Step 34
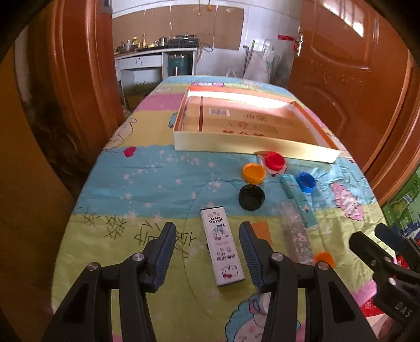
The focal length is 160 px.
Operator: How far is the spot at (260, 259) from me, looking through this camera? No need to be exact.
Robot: Approximately 0.08 metres.
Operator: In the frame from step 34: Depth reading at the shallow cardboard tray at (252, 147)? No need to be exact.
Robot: Estimated at 0.23 metres.
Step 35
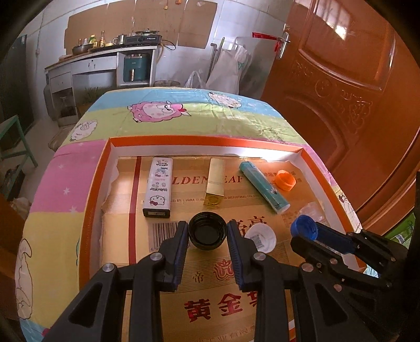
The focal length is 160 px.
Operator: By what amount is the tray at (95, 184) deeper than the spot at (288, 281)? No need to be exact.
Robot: The gap is 0.06 metres.
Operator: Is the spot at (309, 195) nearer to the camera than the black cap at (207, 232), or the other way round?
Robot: the black cap at (207, 232)
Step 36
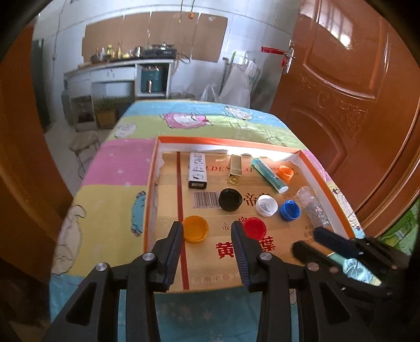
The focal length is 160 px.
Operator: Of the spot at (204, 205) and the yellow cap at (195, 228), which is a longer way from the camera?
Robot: The spot at (204, 205).
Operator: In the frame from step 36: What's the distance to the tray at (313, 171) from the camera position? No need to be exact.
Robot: Estimated at 0.28 metres.
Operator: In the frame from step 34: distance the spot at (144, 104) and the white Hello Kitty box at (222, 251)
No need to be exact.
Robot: approx 0.37 metres
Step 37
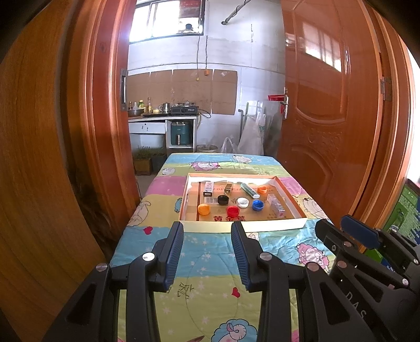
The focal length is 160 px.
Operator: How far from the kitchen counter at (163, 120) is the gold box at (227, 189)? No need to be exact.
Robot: About 1.55 metres apart.
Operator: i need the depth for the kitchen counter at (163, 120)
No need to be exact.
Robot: Looks like 1.69 metres.
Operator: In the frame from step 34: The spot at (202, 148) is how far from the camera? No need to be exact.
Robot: The spot at (202, 148) sits about 0.23 metres away.
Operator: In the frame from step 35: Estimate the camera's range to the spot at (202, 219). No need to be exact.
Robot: Looks like 0.13 metres.
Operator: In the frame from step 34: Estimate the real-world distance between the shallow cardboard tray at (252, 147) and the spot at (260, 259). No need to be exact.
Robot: Close to 0.18 metres.
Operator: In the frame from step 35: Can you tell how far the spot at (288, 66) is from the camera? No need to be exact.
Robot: Roughly 0.60 metres.
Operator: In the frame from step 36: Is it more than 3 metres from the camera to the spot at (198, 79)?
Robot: No.
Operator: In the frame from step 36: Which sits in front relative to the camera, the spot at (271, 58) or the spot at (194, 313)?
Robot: The spot at (194, 313), by the look of it.
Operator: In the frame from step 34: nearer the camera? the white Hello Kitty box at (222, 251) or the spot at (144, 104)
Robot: the white Hello Kitty box at (222, 251)
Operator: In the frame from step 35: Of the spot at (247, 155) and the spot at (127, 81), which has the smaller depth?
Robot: The nearer one is the spot at (247, 155).
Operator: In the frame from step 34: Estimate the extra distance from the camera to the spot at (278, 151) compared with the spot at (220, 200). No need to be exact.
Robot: Roughly 0.05 metres.
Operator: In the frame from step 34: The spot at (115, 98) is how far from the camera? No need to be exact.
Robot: Roughly 0.25 metres from the viewpoint.
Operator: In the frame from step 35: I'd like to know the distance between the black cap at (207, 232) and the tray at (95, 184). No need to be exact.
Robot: Looks like 0.11 metres.
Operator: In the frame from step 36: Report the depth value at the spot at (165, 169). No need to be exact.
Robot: Estimated at 0.24 metres.
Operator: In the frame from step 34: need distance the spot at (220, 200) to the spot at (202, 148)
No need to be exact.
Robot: 0.09 metres or so.
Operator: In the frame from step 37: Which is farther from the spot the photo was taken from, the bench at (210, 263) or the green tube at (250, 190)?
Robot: The green tube is farther.
